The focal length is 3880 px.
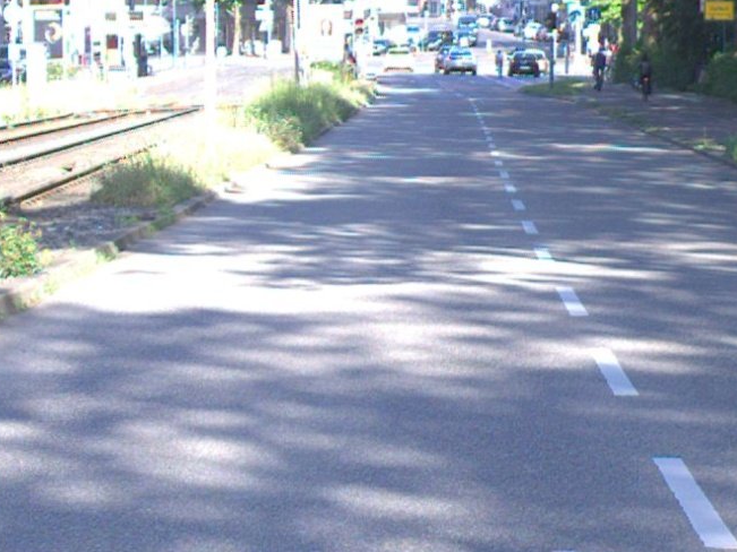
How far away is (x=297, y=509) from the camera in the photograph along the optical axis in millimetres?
13792

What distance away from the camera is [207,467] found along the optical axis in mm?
15220

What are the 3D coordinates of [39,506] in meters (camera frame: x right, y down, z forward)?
(-1.17, 0.81, 13.83)

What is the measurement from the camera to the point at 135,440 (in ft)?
53.9

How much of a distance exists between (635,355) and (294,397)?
3565 mm

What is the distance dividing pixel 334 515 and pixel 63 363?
6.97 meters

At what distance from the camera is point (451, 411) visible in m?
17.9

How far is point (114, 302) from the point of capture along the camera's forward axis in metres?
25.9

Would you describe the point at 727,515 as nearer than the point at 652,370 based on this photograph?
Yes

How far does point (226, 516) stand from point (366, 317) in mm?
11273

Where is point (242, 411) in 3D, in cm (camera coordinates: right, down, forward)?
(-57, 61, 1773)

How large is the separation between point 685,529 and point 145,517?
1874 mm

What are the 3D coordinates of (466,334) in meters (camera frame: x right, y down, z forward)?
(0.58, 0.34, 22.98)

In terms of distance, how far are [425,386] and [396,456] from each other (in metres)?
3.56

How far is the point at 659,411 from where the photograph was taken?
59.4 ft

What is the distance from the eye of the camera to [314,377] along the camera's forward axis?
64.9 feet

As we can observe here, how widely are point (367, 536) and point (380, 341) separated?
369 inches

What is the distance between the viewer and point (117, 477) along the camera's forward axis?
48.6 ft

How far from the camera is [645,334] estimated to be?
76.4ft
